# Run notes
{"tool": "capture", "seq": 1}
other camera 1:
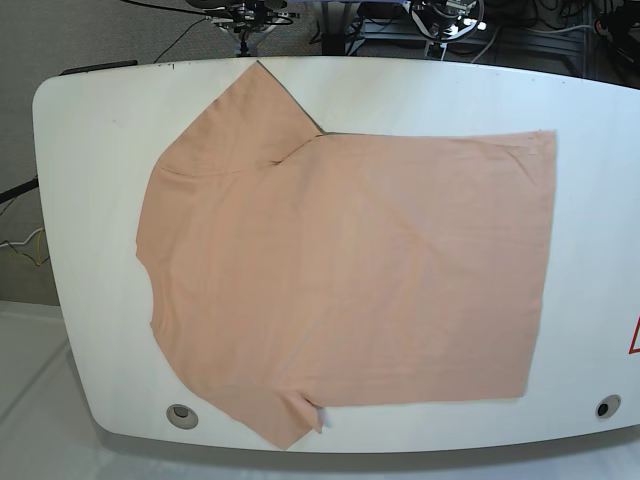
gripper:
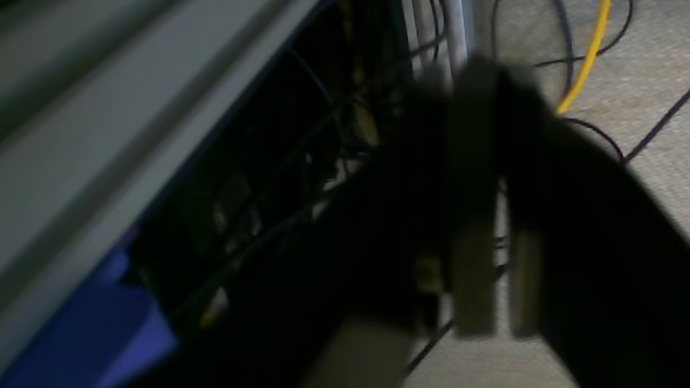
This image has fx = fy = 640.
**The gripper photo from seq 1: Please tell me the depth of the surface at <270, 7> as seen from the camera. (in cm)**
The surface at <270, 7> lies at roughly 24.0 centimetres from the camera.

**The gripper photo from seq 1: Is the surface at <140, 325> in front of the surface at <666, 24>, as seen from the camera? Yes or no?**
Yes

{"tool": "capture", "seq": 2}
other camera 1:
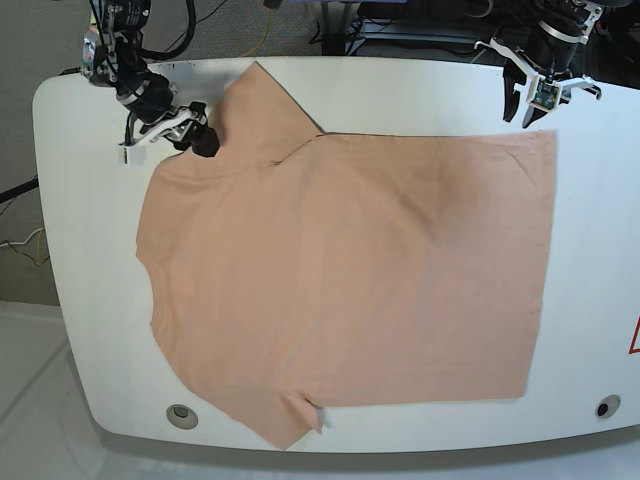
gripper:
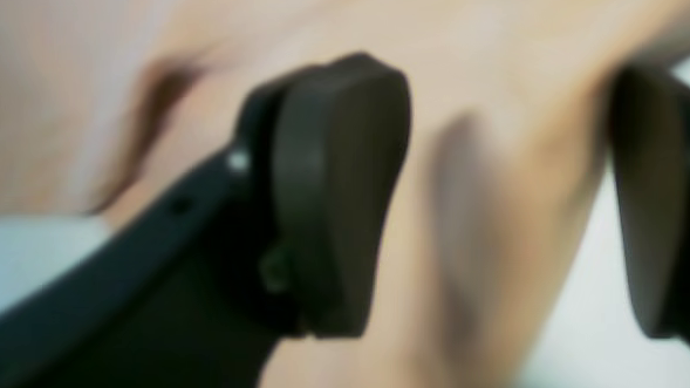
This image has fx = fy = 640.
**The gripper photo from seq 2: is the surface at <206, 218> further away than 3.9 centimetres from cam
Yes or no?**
Yes

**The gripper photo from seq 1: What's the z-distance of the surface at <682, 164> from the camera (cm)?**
The depth of the surface at <682, 164> is 59.4 centimetres.

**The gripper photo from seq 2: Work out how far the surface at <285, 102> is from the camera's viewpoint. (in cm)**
The distance between the lens and the surface at <285, 102> is 8.9 centimetres.

